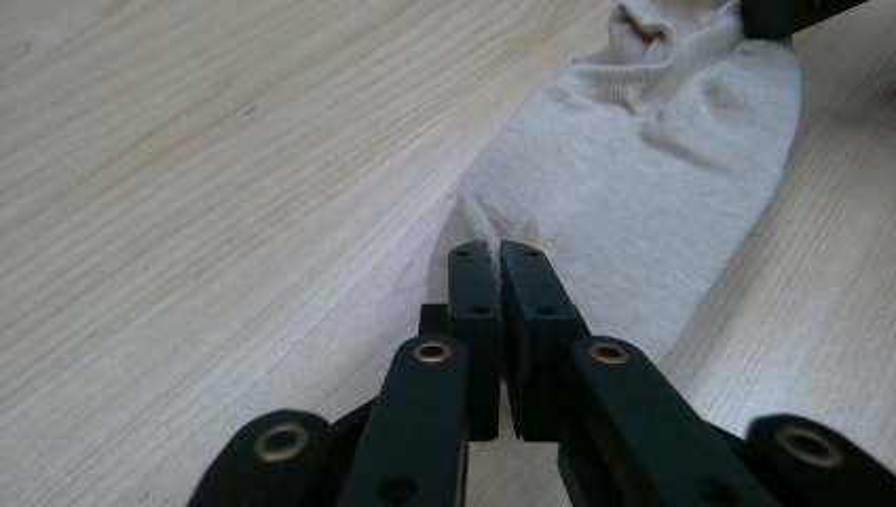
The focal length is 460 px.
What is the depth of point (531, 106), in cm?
16.6
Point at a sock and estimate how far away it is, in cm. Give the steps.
Position in the image: (624, 178)
Edges: (521, 108), (733, 250)
Size in pixels = √((733 - 521)² + (250 - 108)²) = 255 px
Physical size ≈ 8.4 cm
Depth = focal length × physical size / size in pixels = 460 × 8.4 / 255 = 15.2 cm
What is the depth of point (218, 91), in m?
0.201
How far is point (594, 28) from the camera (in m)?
0.224
